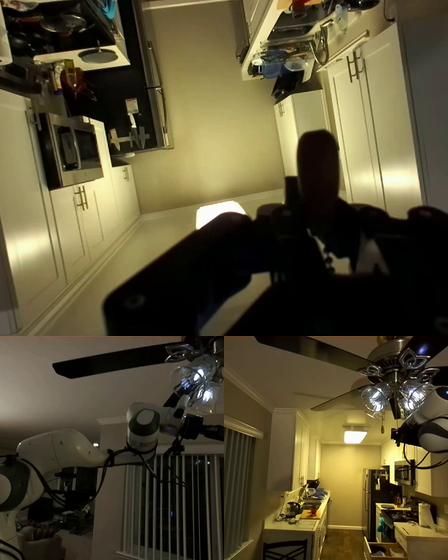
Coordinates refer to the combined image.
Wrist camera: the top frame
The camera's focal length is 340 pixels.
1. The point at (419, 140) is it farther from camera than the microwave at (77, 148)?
no
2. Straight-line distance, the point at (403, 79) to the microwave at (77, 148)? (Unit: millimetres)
1903 mm
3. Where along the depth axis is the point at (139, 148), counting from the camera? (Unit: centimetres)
315.9 cm
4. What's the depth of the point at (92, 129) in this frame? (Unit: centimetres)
259.6 cm
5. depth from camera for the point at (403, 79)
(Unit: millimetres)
1649 mm
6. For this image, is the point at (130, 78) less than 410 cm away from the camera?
yes
